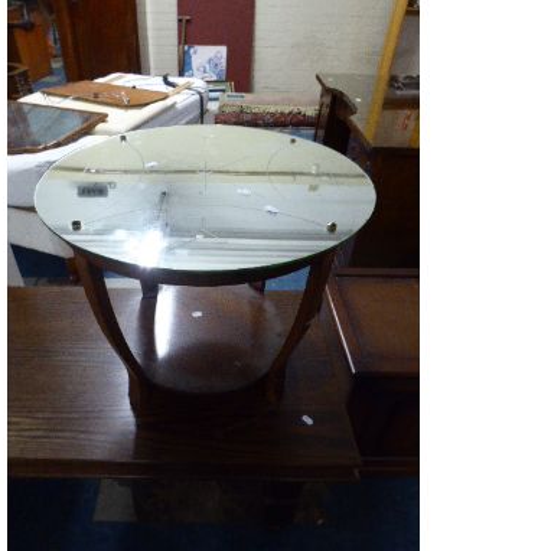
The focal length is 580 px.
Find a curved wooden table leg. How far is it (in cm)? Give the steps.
Location: (111, 326)
Edge pixels: (75, 251), (144, 401)
Apparent span = √((144 - 75)² + (401 - 251)²) = 165 px
Physical span ≈ 30.4 cm
Depth = focal length × physical span / apparent span = 580 × 30.4 / 165 = 106.9 cm
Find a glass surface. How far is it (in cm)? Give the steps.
Location: (205, 198)
Edge pixels: (35, 198), (372, 198)
Apparent span = 372 - 35 = 337 px
Physical span ≈ 62.3 cm
Depth = focal length × physical span / apparent span = 580 × 62.3 / 337 = 107.2 cm
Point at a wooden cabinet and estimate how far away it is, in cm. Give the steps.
Location: (381, 362)
Edge pixels: (372, 270), (393, 469)
Apparent span = √((393 - 372)² + (469 - 270)²) = 200 px
Physical span ≈ 41.5 cm
Depth = focal length × physical span / apparent span = 580 × 41.5 / 200 = 120.3 cm
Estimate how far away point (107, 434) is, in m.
1.160
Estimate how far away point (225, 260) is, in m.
0.920
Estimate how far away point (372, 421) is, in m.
1.205
